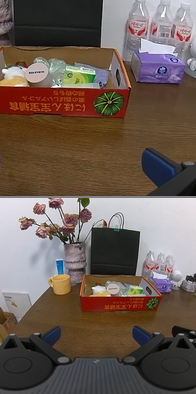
What's the camera's distance to the purple tissue pack @ (x=158, y=69), in mm? Leave out the unit. -> 572
Along the viewing direction, how far away is the red cardboard box @ (x=48, y=104), in mm? Leave out the unit. -> 418
Quick one: depth of point (x=59, y=162), in mm? Leave out the unit. -> 336
Which is closer: point (x=86, y=36), point (x=30, y=88)? -> point (x=30, y=88)
Which has the larger depth value, point (x=86, y=1) or point (x=154, y=143)? -> point (x=86, y=1)
Work out how far point (x=134, y=78) is from the camera's viewpoint. [mm] Leave out the unit. -> 612
